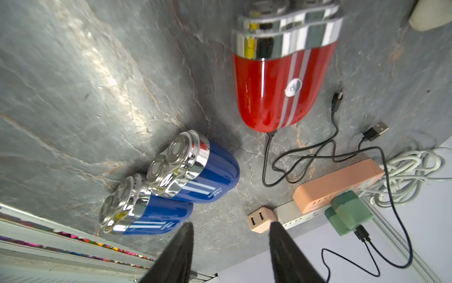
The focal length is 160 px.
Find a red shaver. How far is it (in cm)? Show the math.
Location: (276, 81)
Edges: (233, 66), (327, 66)
Size in pixels = 327 − 233 = 94 px
Physical size ≈ 5.2 cm
Depth = focal length × physical size / size in pixels = 160 × 5.2 / 94 = 8.9 cm
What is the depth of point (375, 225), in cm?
68.0
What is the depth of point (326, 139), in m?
0.205
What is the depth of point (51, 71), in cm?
7.8
